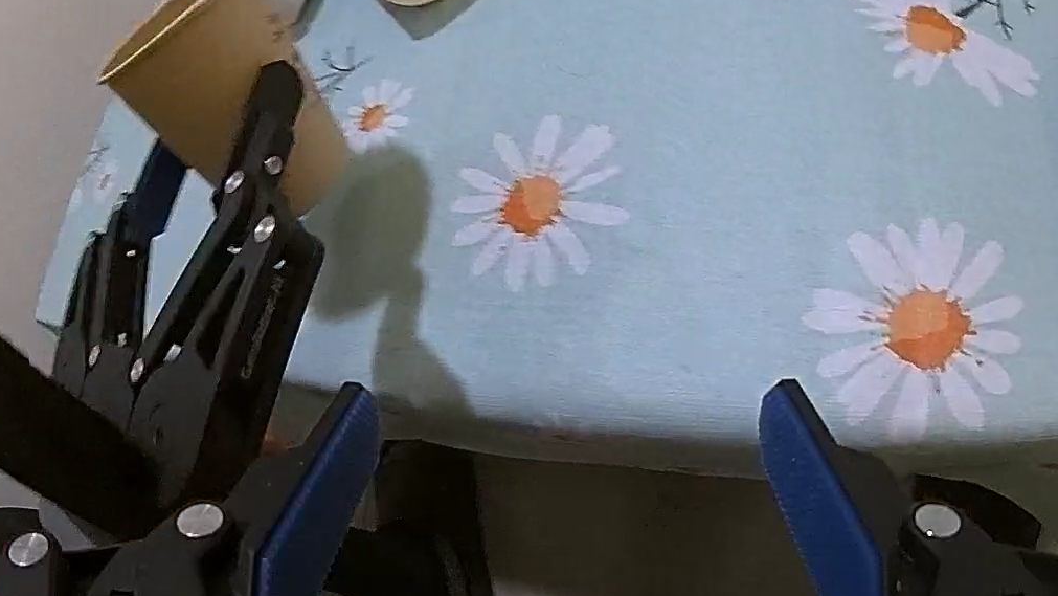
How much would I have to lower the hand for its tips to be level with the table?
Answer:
53 mm
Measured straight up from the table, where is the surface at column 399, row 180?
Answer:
0 mm
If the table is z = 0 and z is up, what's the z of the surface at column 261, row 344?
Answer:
73 mm
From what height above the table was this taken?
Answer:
174 mm
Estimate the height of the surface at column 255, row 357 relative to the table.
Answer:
74 mm
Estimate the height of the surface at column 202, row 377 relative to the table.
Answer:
84 mm
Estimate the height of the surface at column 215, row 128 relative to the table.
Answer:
82 mm
